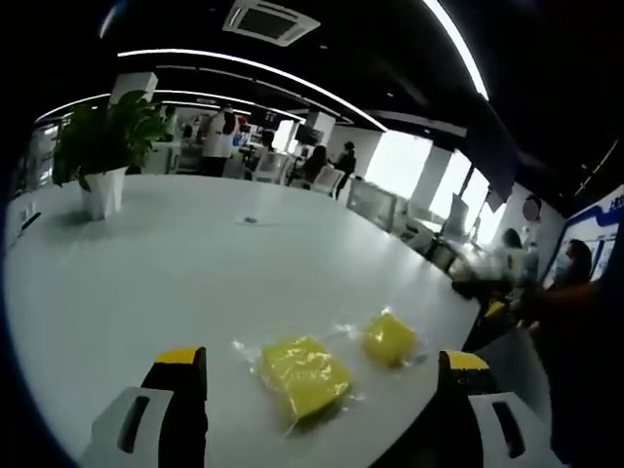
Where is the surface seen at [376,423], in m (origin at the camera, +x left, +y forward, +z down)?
(-0.064, 0.180, 0.200)

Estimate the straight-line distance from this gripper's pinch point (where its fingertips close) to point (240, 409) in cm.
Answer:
13.6

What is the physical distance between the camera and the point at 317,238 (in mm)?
618

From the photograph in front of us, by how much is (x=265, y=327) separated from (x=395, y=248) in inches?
26.66

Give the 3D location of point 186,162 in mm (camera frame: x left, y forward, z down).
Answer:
(1980, 2300, -1358)

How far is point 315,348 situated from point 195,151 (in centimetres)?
318.1

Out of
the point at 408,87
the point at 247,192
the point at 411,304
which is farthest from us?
the point at 408,87

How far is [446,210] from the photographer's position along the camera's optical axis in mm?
3989

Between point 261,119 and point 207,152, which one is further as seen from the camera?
point 261,119

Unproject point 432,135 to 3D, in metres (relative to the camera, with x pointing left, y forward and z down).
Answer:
(-2.734, 3.981, -3.010)

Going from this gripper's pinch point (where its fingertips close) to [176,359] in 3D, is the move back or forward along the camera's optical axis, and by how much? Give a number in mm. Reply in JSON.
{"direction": "back", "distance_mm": 47}

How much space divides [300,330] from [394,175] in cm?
546.3

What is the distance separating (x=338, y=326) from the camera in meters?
0.32

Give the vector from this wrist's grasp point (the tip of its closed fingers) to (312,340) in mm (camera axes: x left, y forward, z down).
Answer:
(10, 104, 49)

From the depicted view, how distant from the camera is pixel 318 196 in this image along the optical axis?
120.9 cm

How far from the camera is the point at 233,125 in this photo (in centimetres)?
202.2

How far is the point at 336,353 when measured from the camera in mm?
269

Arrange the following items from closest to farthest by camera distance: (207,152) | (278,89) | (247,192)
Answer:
(247,192), (207,152), (278,89)

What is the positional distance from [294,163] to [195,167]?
1.84m

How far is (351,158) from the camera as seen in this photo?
3.44 meters

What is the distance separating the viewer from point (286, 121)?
6.06 m

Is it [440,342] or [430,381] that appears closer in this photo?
[430,381]

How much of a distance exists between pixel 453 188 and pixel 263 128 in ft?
13.38

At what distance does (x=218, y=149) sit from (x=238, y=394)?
2.67 metres

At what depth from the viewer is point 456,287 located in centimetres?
67.6

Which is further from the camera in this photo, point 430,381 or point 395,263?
point 395,263

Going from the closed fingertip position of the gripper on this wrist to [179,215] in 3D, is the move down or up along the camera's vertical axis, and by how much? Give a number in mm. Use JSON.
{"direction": "up", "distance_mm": 156}
